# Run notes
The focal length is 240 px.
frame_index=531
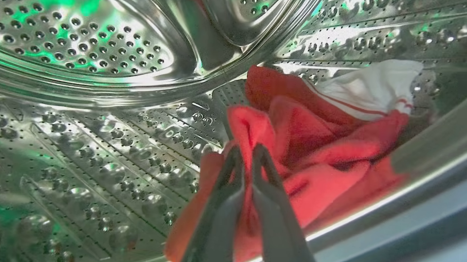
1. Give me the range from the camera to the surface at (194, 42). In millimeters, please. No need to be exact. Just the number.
363
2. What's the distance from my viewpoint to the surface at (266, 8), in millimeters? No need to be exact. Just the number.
358
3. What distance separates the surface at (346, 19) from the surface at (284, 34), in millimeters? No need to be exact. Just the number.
94
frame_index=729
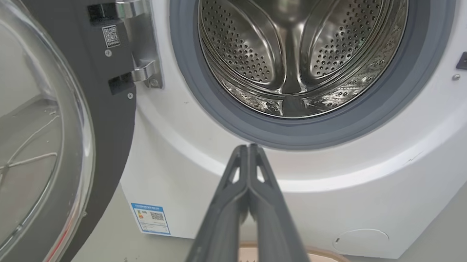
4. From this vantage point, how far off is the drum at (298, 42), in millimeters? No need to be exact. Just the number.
663
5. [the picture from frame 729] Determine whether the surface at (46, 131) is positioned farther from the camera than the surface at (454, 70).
No.
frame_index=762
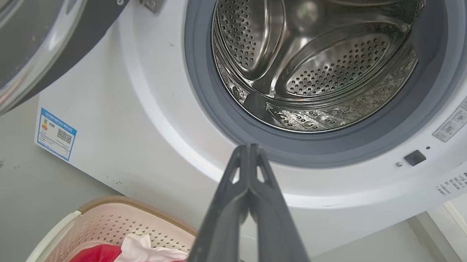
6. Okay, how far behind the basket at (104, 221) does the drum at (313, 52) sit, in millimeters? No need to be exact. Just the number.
218
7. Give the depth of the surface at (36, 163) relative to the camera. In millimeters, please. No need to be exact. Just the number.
516
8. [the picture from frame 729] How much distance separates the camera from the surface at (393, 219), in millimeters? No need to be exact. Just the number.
437
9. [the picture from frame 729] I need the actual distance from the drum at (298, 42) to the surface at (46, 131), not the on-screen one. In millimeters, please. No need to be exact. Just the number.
607
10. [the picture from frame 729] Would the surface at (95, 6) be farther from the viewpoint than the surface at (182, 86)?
No.
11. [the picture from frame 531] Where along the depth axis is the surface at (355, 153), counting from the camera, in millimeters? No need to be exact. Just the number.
160
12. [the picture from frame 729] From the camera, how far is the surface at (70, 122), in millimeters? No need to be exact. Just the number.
199
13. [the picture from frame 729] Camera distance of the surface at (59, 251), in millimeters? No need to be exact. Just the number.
196
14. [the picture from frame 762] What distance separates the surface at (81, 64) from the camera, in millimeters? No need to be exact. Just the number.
363
